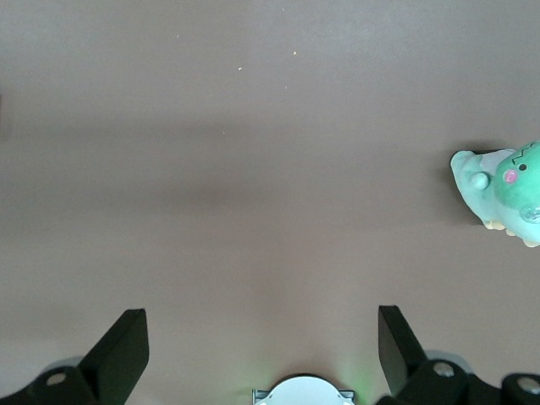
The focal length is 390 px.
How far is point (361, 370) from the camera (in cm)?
70.7
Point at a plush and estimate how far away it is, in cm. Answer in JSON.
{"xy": [531, 192], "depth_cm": 44.7}
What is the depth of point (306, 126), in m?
0.591
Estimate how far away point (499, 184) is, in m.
0.483
